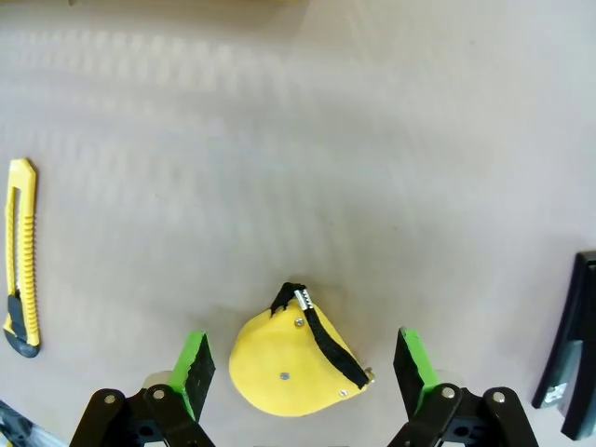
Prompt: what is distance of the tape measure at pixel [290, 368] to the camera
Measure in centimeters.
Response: 15.1 centimeters

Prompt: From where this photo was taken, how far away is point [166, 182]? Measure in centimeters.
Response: 15.3 centimeters

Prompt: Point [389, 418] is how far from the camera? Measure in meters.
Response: 0.185 meters

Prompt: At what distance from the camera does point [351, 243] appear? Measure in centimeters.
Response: 15.7 centimeters

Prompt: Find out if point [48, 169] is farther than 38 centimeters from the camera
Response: No

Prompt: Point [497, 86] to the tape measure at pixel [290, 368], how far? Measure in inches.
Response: 6.7 inches

